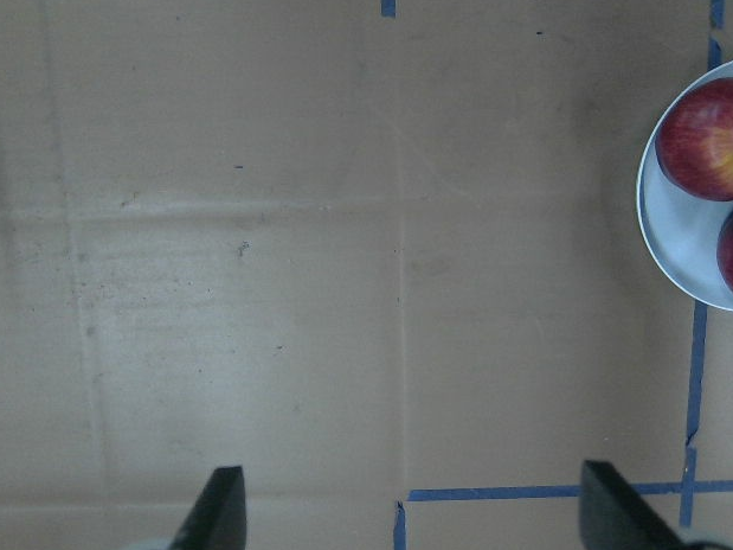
Along the viewing direction, how far away is the spot at <295, 44>, in mm? Roughly is fine.
393 mm

How far does the camera sit from the spot at <50, 202>, in mm? Roughly is fine.
409 mm

Would the spot at <439, 513> be more than 1000 mm from the camera in this shot?
No

I want to know how far the spot at <717, 417> is from the camera. I need it in mm. Roughly is fine.
435 mm

Report the depth value at the spot at <443, 319>. I need it in mm. Roughly is fine.
423 mm

